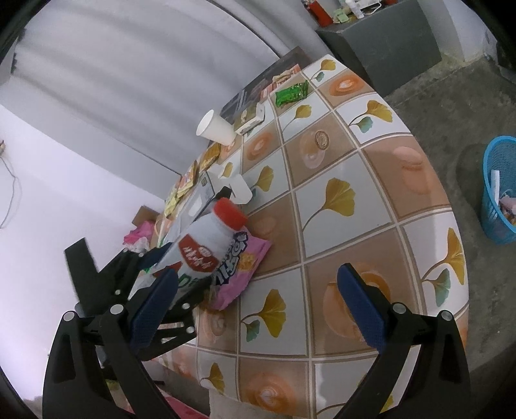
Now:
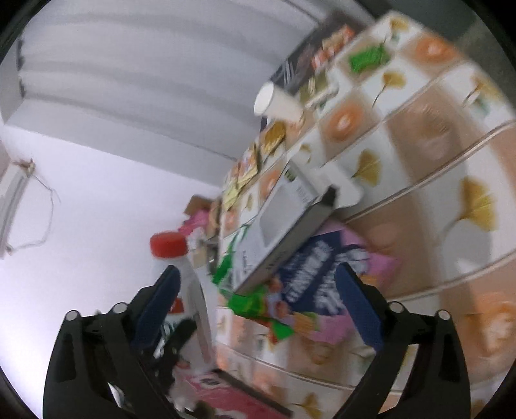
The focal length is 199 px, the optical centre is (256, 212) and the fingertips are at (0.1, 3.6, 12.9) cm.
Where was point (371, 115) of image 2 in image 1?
[279, 139]
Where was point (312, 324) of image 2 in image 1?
[209, 295]
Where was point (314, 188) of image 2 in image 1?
[213, 188]
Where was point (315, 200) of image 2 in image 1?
[212, 197]
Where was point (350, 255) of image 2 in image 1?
[236, 239]
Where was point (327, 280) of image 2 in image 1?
[220, 258]
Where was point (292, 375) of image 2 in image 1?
[201, 350]
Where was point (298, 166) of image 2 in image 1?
[208, 174]
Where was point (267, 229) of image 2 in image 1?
[183, 222]
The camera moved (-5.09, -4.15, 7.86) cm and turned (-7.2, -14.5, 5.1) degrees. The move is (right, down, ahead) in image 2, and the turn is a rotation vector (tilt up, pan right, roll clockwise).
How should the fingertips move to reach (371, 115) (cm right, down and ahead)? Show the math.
Match in image 1: (279, 139)
Lens distortion: too large to triangulate
Estimated depth ≈ 21.0 cm
Right of the camera ≈ 15.5 cm
Down from the camera ≈ -13.1 cm
From the fingertips = (right, down, depth) - fingertips = (15.5, -13.1, 21.0) - (0.1, 3.6, 12.9) = (15.4, -16.7, 8.1) cm
Between the fingers? no
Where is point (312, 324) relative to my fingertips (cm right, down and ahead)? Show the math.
Match in image 1: (209, 295)
Lens distortion: too large to triangulate
Estimated depth ≈ 18.5 cm
Right of the camera ≈ 6.1 cm
Down from the camera ≈ 12.1 cm
From the fingertips = (right, down, depth) - fingertips = (6.1, 12.1, 18.5) - (0.1, 3.6, 12.9) = (6.0, 8.5, 5.6) cm
Between the fingers? no
